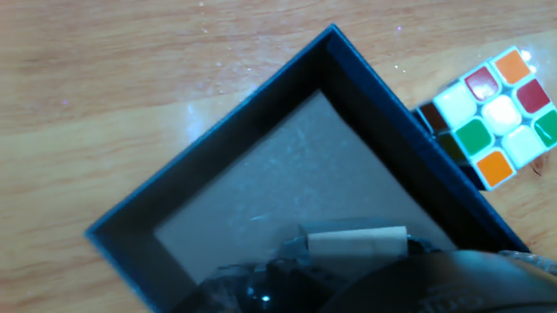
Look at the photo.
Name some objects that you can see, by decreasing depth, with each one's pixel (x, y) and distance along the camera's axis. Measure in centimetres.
black open box: [330, 65]; 22.5 cm
rubik's cube: [496, 118]; 19.9 cm

